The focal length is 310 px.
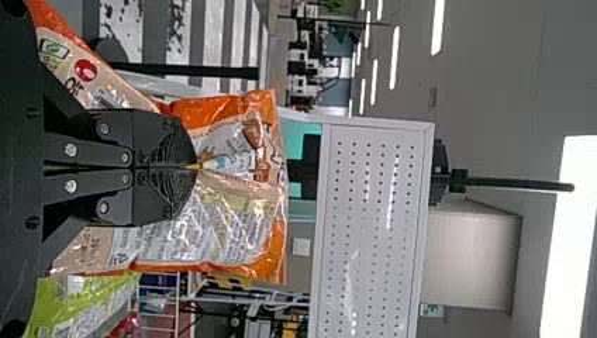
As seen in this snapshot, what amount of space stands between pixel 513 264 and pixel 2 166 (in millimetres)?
2747

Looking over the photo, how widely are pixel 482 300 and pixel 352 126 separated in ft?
7.751

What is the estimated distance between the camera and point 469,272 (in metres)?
2.213

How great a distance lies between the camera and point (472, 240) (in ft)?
7.223

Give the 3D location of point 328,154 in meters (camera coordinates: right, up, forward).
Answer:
(0.052, 0.023, 0.524)

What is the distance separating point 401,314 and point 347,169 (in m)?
0.282

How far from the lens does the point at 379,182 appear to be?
0.532 meters

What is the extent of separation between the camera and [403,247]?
540 mm

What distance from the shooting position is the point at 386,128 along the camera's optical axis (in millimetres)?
519

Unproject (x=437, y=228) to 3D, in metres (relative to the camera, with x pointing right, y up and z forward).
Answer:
(1.004, -0.443, 2.203)

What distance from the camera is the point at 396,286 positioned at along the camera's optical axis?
0.544 meters

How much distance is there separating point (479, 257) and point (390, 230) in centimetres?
209.8

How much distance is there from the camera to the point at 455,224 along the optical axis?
86.39 inches

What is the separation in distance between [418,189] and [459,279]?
2090 mm

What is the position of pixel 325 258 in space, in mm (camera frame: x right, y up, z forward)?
(49, -162, 545)

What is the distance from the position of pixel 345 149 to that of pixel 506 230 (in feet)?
7.322

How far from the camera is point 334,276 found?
546 mm

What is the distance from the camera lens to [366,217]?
536 millimetres
